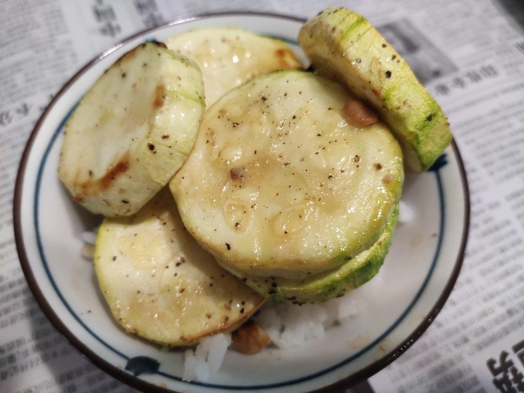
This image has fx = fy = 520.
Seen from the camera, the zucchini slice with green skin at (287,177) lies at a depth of 0.12 m.
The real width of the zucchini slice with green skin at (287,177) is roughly 0.06 m.
